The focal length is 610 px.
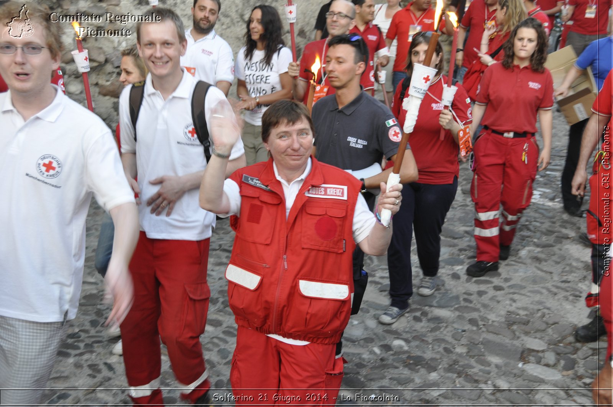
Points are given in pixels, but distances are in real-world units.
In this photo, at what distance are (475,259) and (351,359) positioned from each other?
2258 millimetres

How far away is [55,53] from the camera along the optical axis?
2.81 metres

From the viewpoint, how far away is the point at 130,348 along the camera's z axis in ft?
12.3

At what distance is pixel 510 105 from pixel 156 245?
3.64 m

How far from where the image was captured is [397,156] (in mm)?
2807

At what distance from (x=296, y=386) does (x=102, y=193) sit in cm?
137

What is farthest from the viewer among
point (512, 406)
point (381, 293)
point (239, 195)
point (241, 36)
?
point (241, 36)

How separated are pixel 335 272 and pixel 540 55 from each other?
11.9 feet

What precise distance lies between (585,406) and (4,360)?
3562mm

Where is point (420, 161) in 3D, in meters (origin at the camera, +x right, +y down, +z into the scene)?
(0.96, -0.36, 5.11)

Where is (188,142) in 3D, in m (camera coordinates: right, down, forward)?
(-0.71, -0.36, 3.63)

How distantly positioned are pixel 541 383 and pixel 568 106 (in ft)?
11.3

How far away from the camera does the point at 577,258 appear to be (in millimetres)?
6180

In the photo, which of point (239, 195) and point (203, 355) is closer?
point (239, 195)

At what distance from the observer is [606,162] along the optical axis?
4359 millimetres

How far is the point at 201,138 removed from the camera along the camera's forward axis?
3.61m

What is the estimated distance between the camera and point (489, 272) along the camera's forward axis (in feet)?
19.7

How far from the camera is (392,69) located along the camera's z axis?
28.6 ft

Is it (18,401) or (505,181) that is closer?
(18,401)

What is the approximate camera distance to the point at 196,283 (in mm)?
3721

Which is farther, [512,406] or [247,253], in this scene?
[512,406]

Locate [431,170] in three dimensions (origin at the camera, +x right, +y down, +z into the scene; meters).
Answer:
(1.05, -0.28, 5.10)

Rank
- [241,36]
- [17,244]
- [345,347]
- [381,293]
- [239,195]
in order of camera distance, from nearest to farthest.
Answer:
[17,244], [239,195], [345,347], [381,293], [241,36]
